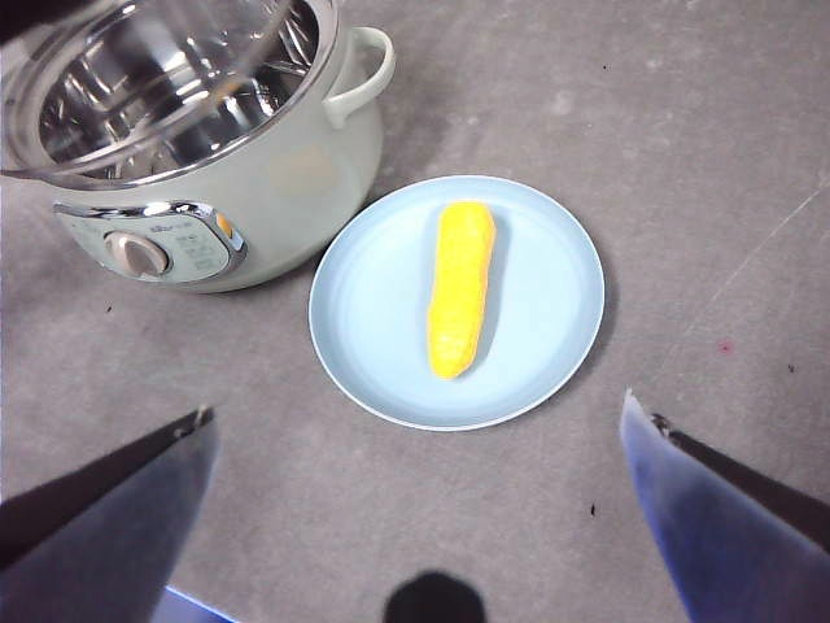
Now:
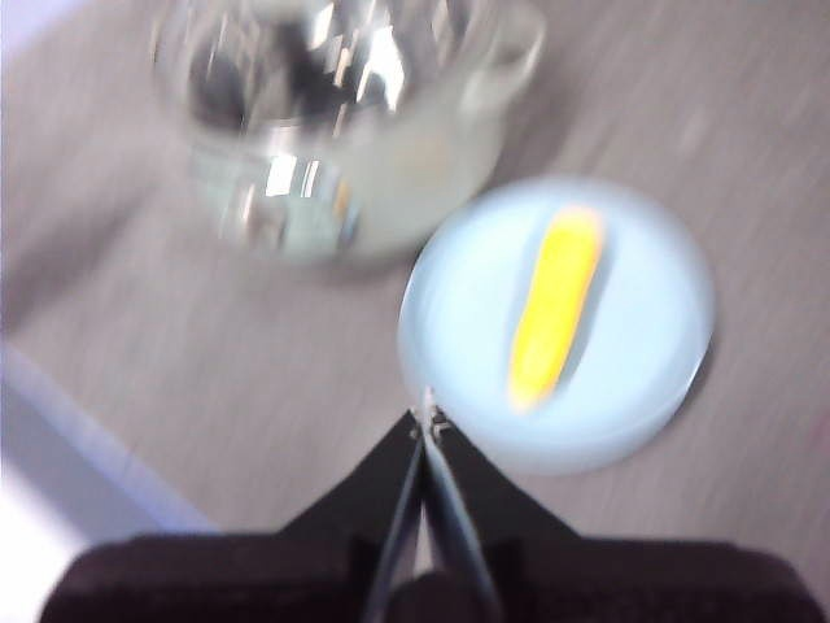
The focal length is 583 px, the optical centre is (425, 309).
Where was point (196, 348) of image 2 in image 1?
[97, 403]
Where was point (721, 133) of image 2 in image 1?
[584, 108]
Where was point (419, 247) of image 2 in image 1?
[319, 255]
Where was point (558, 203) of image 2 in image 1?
[446, 194]
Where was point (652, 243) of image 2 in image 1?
[540, 217]
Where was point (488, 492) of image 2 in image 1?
on the gripper
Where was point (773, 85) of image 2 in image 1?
[623, 58]
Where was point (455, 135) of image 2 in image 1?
[333, 140]
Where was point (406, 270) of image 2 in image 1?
[309, 284]
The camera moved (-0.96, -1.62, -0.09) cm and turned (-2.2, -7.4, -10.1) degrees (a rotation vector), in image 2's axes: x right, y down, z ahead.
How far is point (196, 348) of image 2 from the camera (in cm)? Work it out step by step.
Same point in image 1: (97, 403)
Lens distortion: small
With the camera's turn undone = (97, 403) rotated by (2.2, 7.4, 10.1) degrees = (182, 327)
Shift in y = 327 - 348 = -21 px
Pixels from centre = 327 - 309 = 18 px
Depth = (focal length · move down - pixels from centre · move ahead) / shift = (583 · (-1.62) - 18 · (-0.09)) / (-21) = (-944.46 - (-1.62)) / (-21) = -942.84 / (-21) = 44.9 cm
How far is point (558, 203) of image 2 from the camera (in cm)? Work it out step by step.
Same point in image 1: (446, 194)
Lens distortion: small
With the camera's turn undone = (446, 194) rotated by (2.2, 7.4, 10.1) degrees = (545, 181)
Shift in y = 181 - 203 = -22 px
Pixels from centre = 181 - 309 = -128 px
Depth = (focal length · move down - pixels from centre · move ahead) / shift = (583 · (-1.62) - (-128) · (-0.09)) / (-22) = (-944.46 - 11.52) / (-22) = -955.98 / (-22) = 43.5 cm
